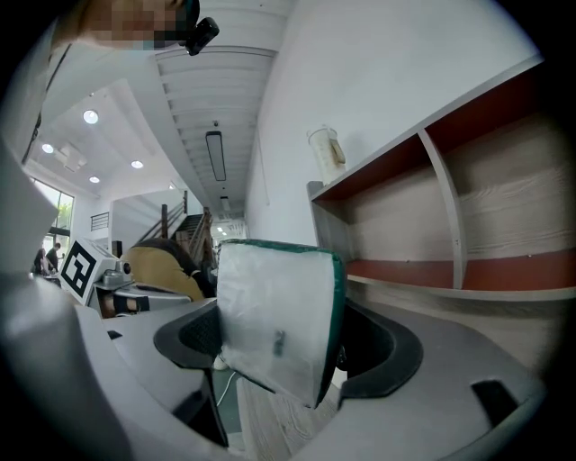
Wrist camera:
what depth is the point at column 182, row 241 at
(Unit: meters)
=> 1.70
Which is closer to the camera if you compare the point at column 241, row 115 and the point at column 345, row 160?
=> point at column 345, row 160
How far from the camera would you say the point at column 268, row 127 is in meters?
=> 1.09
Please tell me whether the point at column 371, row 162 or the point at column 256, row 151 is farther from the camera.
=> point at column 256, row 151
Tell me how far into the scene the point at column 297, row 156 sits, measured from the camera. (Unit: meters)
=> 0.69
